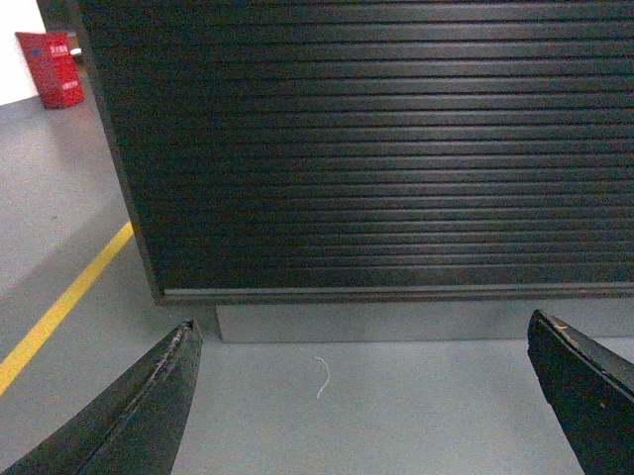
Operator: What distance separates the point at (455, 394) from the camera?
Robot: 0.758 meters
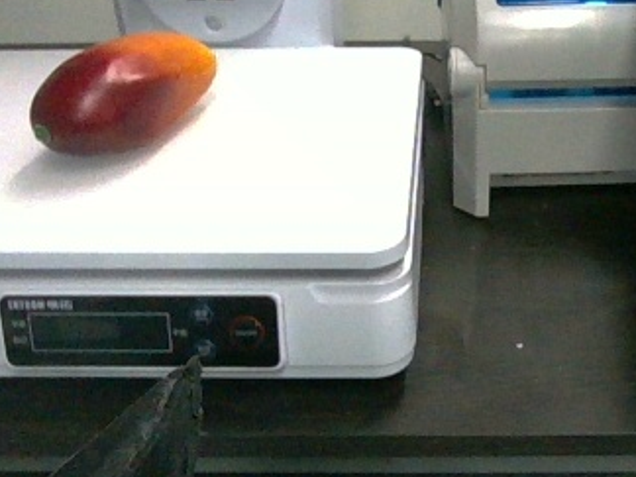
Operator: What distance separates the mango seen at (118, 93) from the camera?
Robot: 0.437 meters
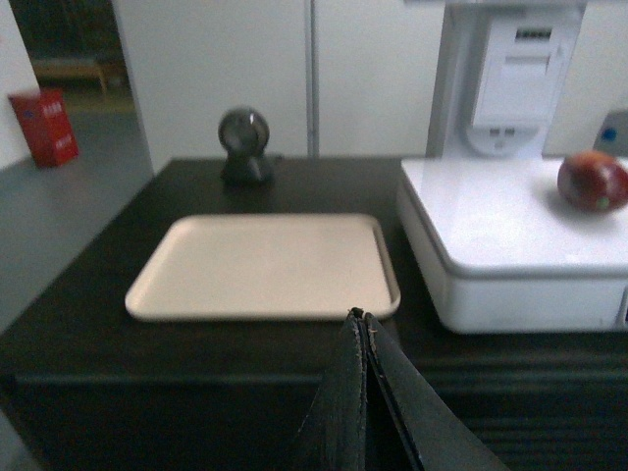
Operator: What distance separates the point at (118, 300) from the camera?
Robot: 0.454 meters
